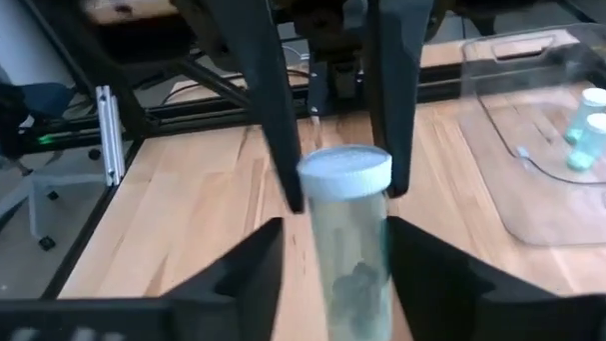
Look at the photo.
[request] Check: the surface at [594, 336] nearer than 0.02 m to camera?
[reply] No
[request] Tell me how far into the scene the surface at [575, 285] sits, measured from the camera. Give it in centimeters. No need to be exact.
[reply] 28 cm
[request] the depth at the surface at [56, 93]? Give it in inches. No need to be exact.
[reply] 58 in
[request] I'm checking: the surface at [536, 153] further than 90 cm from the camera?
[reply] No
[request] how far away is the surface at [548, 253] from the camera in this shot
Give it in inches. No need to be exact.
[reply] 12 in
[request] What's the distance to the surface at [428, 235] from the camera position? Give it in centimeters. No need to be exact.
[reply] 9 cm
